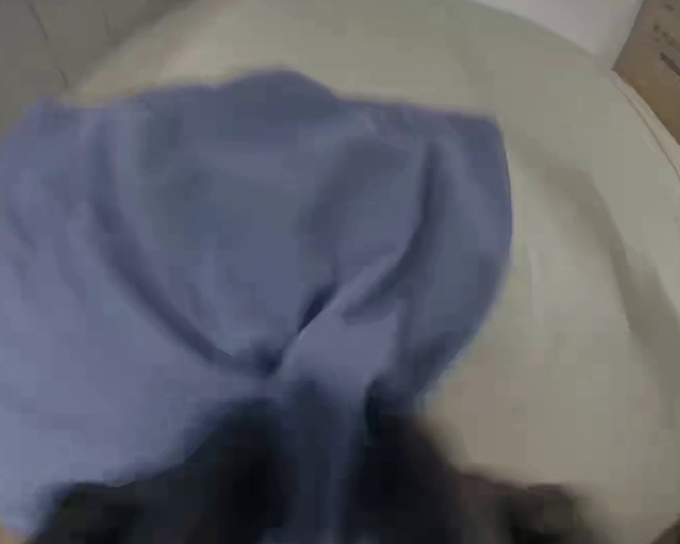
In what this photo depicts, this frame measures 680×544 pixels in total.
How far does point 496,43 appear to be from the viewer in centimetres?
38.3

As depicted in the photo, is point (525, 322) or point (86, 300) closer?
point (86, 300)

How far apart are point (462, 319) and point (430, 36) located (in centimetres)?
43.7

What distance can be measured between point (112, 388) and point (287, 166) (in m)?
0.16

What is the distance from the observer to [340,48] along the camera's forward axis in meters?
0.28

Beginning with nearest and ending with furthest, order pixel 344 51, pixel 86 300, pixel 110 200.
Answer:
pixel 86 300
pixel 110 200
pixel 344 51

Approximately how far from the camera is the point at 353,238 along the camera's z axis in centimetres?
15.7

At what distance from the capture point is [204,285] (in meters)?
0.14

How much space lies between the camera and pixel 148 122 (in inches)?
6.62

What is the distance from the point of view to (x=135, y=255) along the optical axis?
138mm

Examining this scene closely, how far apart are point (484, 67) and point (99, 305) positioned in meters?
0.49

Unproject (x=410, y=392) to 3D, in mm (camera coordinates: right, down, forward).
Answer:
(35, 58, 130)

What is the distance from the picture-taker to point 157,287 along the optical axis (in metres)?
0.13

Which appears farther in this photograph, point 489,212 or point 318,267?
point 489,212

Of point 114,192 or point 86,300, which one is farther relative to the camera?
point 114,192

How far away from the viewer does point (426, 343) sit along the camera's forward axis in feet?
0.46

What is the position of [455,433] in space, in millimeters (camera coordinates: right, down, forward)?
(62, 84, 130)

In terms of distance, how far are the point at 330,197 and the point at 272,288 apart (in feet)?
0.21

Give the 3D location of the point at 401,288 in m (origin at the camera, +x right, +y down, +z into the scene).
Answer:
(0.033, 0.009, 0.151)

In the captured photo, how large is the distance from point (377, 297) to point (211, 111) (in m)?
0.17

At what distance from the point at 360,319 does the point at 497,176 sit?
15.3cm

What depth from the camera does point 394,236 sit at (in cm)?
16.2

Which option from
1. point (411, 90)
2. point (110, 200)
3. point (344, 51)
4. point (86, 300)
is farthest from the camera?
point (344, 51)
